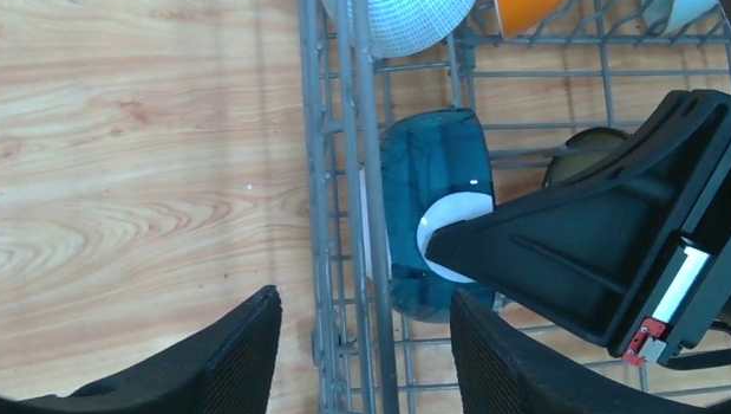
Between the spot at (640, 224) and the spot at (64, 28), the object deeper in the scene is the spot at (64, 28).
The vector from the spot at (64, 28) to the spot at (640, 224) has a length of 398 mm.
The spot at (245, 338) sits 106 mm from the camera.
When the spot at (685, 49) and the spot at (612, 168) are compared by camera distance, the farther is the spot at (685, 49).
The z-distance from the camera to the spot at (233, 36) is 392 mm.
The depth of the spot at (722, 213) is 177 mm.
